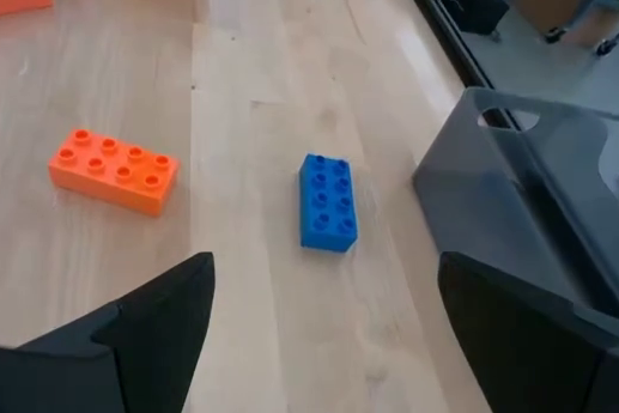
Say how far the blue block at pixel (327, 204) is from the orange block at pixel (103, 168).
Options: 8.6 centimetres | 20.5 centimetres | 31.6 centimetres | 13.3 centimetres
13.3 centimetres

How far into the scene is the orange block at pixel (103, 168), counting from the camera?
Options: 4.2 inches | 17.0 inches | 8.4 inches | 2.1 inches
8.4 inches

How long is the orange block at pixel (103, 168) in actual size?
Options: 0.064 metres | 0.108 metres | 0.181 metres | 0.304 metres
0.064 metres

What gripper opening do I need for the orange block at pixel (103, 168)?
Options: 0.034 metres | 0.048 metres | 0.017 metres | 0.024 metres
0.034 metres

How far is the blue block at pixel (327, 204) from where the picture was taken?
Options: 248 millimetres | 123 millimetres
248 millimetres

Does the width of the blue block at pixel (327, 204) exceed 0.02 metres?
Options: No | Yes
Yes

